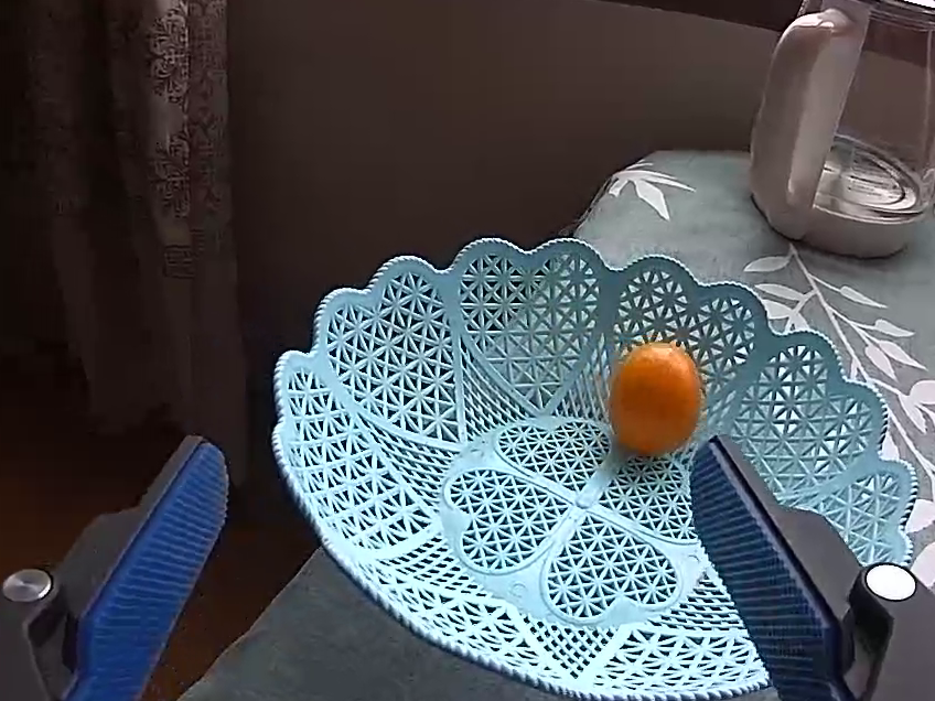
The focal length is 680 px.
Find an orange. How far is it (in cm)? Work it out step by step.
Location: (658, 397)
Endpoints: (656, 343), (656, 453)
Size in the image = 453 - 343 = 110 px
True size ≈ 4.5 cm
Distance = focal length × true size / size in the image = 680 × 4.5 / 110 = 27.8 cm
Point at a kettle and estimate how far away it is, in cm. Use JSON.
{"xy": [848, 128], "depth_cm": 41.6}
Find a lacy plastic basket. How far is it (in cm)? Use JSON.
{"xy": [450, 456], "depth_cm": 25.8}
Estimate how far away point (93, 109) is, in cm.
87.4
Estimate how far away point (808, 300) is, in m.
0.36
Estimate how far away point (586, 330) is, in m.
0.30
